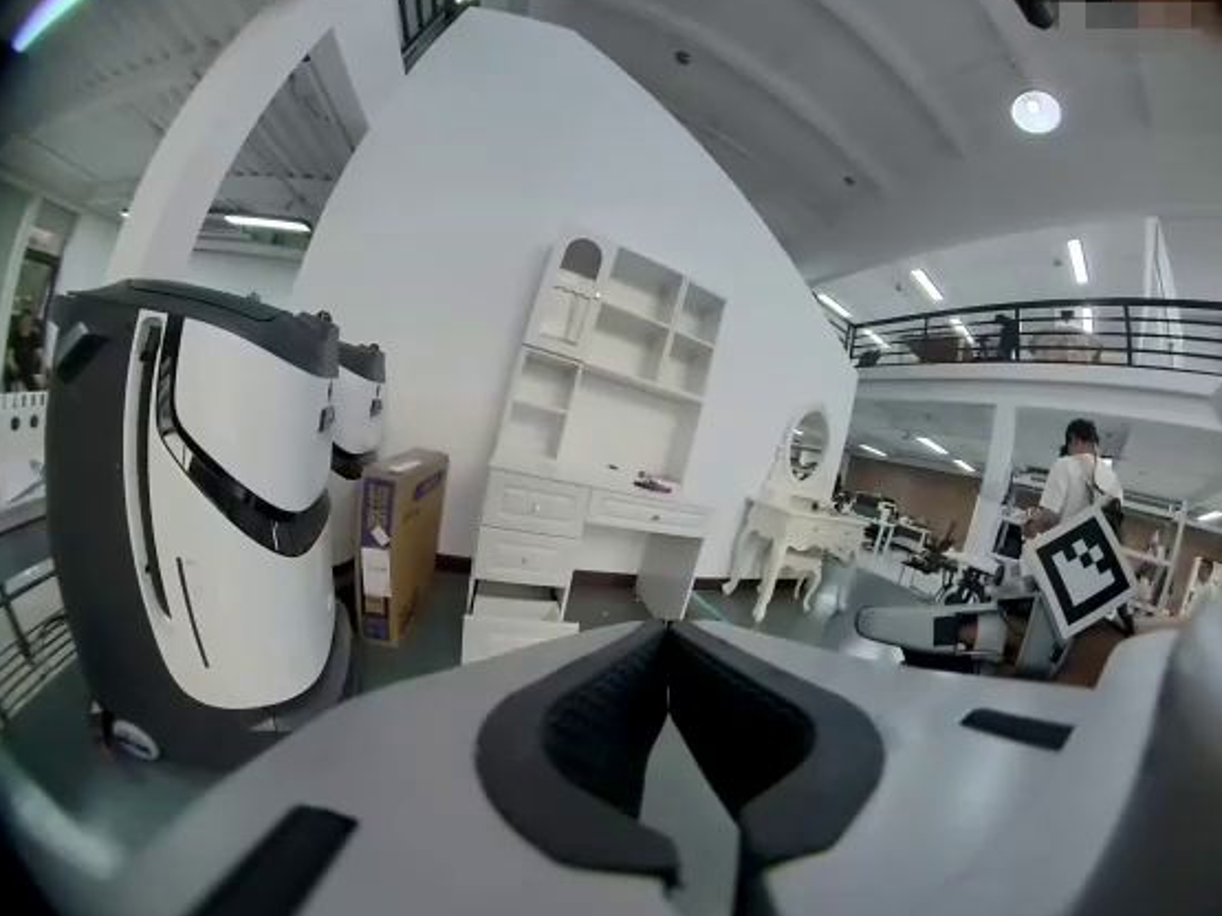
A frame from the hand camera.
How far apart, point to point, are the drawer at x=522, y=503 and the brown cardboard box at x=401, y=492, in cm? 42.0
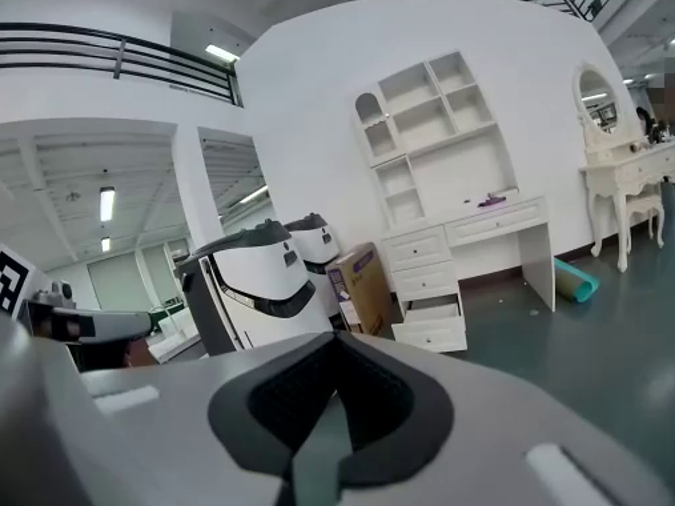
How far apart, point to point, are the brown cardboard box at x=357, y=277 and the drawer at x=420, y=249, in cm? 48.4
